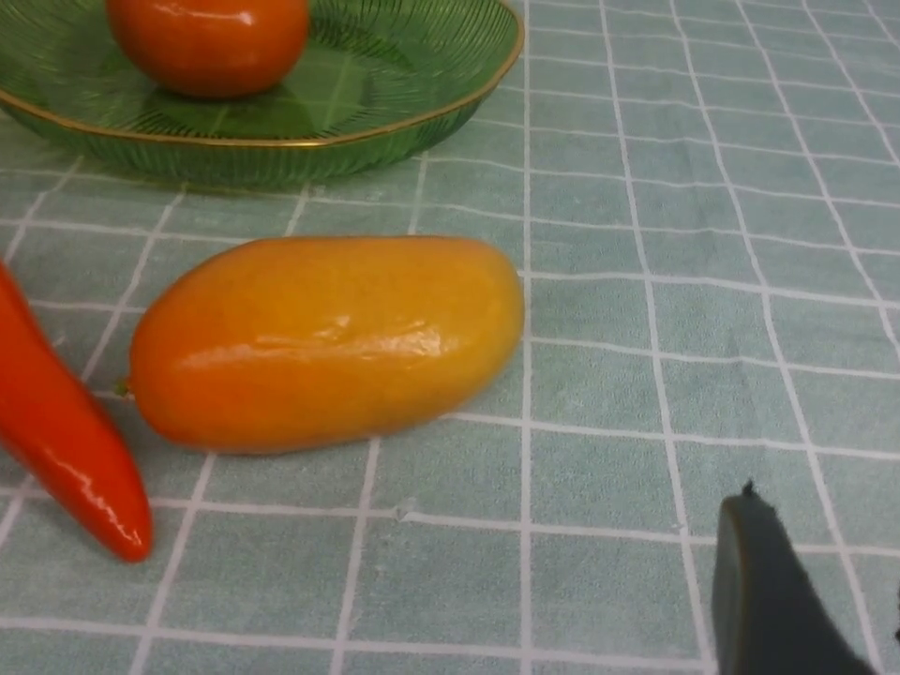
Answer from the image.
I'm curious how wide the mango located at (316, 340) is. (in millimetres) 63 mm
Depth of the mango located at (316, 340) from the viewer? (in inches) 9.2 in
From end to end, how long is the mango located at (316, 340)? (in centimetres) 11.1 cm
